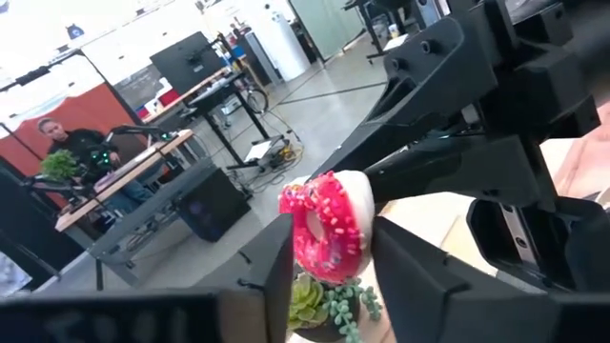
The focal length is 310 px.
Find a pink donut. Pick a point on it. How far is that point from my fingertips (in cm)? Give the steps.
Where the fingertips would meet: at (336, 228), depth ≈ 11.0 cm
Pink donut: at (325, 227), depth ≈ 10.6 cm
Forward = object depth - fingertip depth = 10.6 - 11.0 = -0.4 cm
Right of the fingertips ≈ -0.4 cm
Down from the fingertips ≈ -0.1 cm
Total distance = √(forward² + right² + down²) = √((-0.4)² + (-0.4)² + (-0.1)²) = 0.6 cm
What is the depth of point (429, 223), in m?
0.456
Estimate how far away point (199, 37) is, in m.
2.765
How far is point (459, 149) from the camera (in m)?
0.116
